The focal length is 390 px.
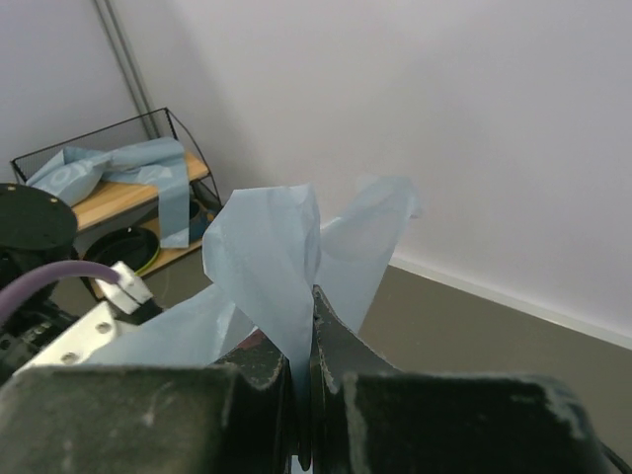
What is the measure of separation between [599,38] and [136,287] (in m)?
0.532

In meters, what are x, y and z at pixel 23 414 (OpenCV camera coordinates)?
(-0.024, 0.014, 0.031)

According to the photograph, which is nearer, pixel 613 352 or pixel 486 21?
pixel 486 21

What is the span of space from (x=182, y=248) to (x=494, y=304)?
62.4cm

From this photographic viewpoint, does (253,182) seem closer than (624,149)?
No

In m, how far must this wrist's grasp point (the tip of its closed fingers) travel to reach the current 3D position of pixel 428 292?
0.607

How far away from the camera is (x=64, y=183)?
2.214 feet

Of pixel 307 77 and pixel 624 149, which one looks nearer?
pixel 624 149

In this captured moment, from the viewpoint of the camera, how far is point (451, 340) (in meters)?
0.639

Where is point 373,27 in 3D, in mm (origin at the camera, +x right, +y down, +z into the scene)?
(82, -302, 544)

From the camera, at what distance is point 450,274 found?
73.9 centimetres

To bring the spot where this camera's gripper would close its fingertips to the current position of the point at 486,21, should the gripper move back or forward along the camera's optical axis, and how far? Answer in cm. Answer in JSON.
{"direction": "forward", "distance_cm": 32.3}

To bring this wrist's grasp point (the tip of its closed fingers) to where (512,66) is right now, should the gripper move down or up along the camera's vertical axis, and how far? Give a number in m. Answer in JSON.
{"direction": "up", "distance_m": 0.242}

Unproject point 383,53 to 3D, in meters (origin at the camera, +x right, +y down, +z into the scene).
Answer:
(0.099, -0.272, 0.561)

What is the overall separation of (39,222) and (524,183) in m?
0.592

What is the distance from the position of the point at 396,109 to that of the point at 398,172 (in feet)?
0.369

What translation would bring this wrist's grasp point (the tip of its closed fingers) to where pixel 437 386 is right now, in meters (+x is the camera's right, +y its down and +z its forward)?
(0.014, -0.008, -0.116)

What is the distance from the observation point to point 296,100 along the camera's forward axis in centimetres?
68.8

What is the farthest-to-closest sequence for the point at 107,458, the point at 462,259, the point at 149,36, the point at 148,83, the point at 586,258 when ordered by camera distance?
the point at 148,83 > the point at 149,36 > the point at 462,259 > the point at 586,258 > the point at 107,458

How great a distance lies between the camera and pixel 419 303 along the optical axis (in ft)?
2.289

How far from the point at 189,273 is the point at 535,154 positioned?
2.131 feet

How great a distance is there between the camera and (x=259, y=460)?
4.6cm

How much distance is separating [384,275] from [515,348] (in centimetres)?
25.5

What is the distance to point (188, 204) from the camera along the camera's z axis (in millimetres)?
758

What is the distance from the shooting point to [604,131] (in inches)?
18.90

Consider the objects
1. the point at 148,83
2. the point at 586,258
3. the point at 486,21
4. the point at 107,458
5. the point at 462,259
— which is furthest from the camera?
the point at 148,83

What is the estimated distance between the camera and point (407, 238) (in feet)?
2.472
